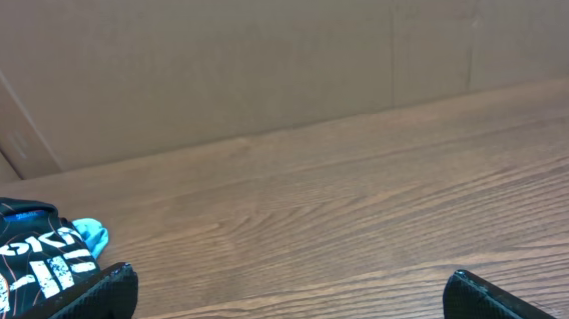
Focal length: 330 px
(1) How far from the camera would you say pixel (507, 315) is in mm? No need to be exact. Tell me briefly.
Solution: Close to 67 mm.
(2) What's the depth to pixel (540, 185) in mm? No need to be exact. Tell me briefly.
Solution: Roughly 354 mm from the viewpoint.
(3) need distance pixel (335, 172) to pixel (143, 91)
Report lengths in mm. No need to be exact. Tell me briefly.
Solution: Roughly 365 mm in a straight line.
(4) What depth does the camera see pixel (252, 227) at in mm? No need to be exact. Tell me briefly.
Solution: 385 mm.
